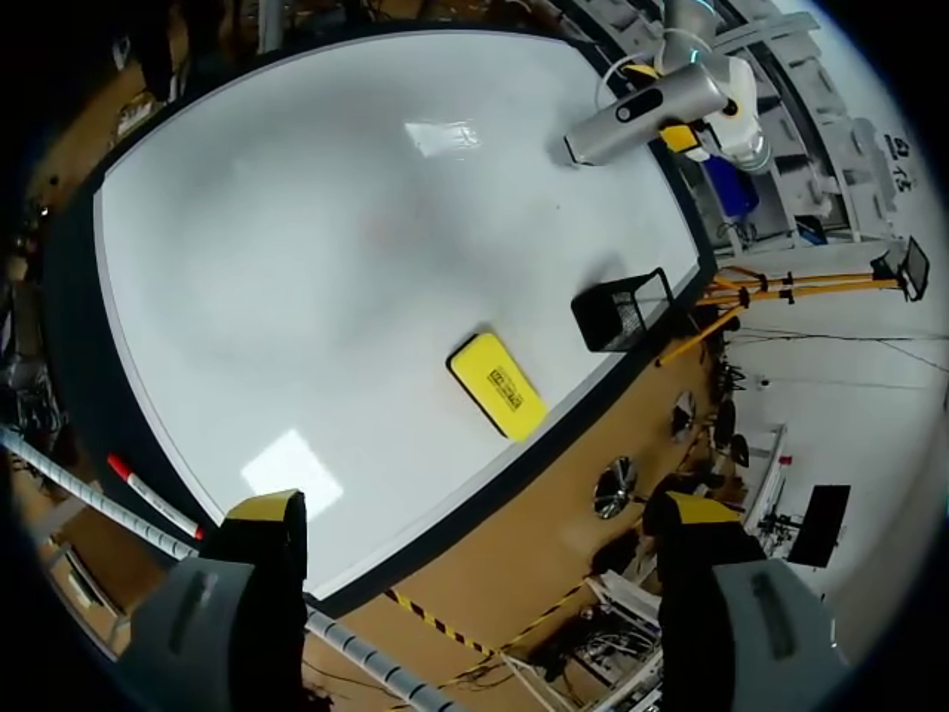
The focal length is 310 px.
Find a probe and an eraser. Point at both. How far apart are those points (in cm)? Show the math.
Probe: at (636, 129), depth ≈ 20.5 cm
Eraser: at (497, 386), depth ≈ 29.2 cm
Difference across the image ≈ 27.3 cm
Depth difference = 29.2 - 20.5 = 8.7 cm
Total distance = √(difference across the image² + depth difference²) = √(27.3² + 8.7²) = 28.7 cm
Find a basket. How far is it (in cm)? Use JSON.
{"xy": [622, 312], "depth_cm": 31.4}
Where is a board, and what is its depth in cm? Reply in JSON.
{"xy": [372, 223], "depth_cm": 26.2}
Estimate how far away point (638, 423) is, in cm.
162.3
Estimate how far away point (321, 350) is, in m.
0.247
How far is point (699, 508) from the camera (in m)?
0.066
